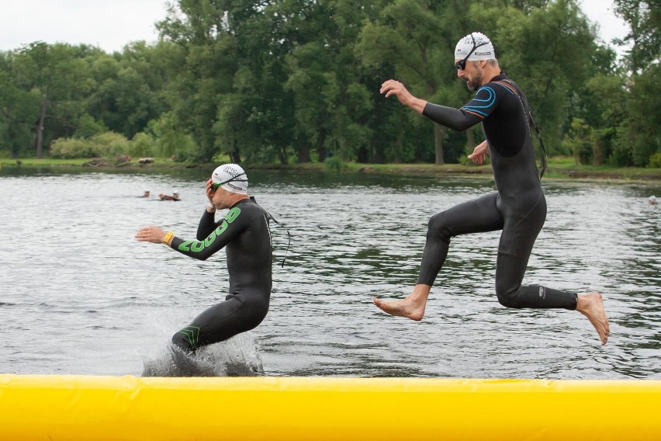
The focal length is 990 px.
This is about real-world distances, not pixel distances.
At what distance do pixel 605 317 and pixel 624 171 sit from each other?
191ft

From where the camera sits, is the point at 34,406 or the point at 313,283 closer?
the point at 34,406

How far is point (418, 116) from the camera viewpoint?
79375mm

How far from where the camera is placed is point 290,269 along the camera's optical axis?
2041 cm

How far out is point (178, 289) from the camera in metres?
17.8

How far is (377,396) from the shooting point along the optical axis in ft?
23.0

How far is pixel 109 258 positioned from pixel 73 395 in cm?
1585

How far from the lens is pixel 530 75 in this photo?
2778 inches

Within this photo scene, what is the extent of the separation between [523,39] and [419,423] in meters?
65.0

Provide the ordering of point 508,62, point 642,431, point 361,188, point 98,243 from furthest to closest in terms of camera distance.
point 508,62
point 361,188
point 98,243
point 642,431

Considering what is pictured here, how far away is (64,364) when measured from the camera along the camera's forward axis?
11.5m

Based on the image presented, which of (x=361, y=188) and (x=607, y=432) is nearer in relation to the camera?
(x=607, y=432)

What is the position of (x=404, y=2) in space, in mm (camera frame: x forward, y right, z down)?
(76312, 5726, -16818)

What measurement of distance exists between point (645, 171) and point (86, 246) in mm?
47147

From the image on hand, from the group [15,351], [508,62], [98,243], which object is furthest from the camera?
[508,62]

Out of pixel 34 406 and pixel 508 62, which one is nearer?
pixel 34 406

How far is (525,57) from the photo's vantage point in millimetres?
70250

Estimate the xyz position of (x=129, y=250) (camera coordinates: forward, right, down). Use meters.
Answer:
(24.44, -4.98, 0.74)

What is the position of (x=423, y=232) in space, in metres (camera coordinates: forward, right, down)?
(29.25, 2.77, 0.36)

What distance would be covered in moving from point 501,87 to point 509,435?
2.98 m

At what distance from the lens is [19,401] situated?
6.97 metres

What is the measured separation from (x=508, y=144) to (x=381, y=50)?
70067mm

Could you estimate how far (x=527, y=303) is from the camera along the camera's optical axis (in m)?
8.77
